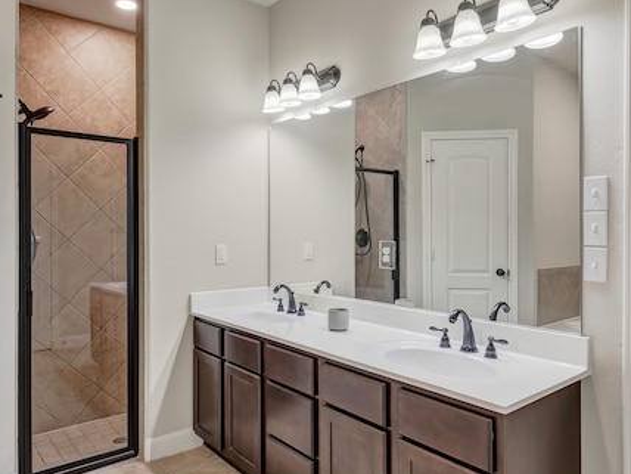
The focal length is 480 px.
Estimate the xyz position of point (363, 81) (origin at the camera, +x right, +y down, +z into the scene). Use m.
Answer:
(0.27, -0.87, 2.64)

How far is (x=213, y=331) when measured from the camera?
2.78m

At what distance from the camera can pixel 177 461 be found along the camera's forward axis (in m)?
2.82

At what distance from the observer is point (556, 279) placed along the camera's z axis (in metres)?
1.87

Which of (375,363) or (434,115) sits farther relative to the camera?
(434,115)

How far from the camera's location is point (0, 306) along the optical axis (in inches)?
89.4

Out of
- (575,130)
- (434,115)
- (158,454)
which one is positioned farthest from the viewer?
(158,454)

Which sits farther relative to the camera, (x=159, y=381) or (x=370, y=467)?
(x=159, y=381)

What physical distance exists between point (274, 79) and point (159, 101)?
859 mm

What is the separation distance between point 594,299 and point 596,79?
0.79 m

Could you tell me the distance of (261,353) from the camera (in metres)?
2.41

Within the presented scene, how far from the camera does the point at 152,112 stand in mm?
2777

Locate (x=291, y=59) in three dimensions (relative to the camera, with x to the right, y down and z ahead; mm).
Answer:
(-166, -1190, 3145)

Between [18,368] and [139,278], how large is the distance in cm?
77

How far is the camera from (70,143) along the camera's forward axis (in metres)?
2.66

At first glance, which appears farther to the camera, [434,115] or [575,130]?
[434,115]

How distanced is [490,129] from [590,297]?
0.79 meters

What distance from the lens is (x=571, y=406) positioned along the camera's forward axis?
1.74 metres

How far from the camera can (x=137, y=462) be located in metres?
2.80

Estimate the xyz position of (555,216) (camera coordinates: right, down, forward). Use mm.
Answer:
(917, -82, 1868)

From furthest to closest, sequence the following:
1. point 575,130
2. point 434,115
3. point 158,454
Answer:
1. point 158,454
2. point 434,115
3. point 575,130

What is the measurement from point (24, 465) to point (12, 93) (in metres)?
1.91

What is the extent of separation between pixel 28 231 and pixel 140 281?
2.20 feet
